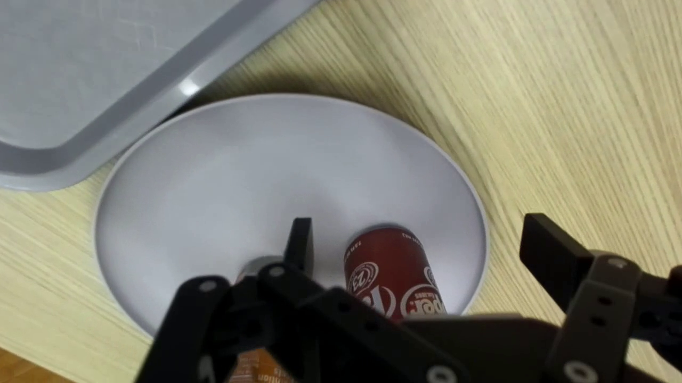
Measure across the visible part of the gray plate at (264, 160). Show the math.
Actual span ≈ 23.5 cm
Edges: (95, 222), (477, 196)
Span in pixels = √((477 − 95)² + (222 − 196)²) = 383 px
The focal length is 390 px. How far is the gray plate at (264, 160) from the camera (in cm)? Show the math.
Depth = focal length × actual span / span in pixels = 390 × 23.5 / 383 = 23.9 cm
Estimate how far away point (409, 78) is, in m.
0.214
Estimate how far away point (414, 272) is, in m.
0.227
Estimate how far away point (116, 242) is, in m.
0.256
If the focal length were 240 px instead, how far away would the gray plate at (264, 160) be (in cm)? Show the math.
Depth = focal length × actual span / span in pixels = 240 × 23.5 / 383 = 14.7 cm
